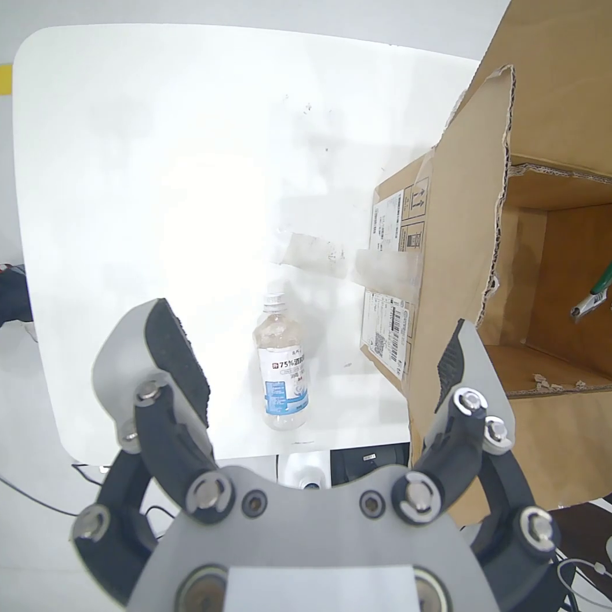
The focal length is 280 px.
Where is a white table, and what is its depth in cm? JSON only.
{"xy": [157, 203], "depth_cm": 34.6}
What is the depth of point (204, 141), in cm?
34.1
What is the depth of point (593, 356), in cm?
34.9
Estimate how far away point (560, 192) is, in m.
0.316
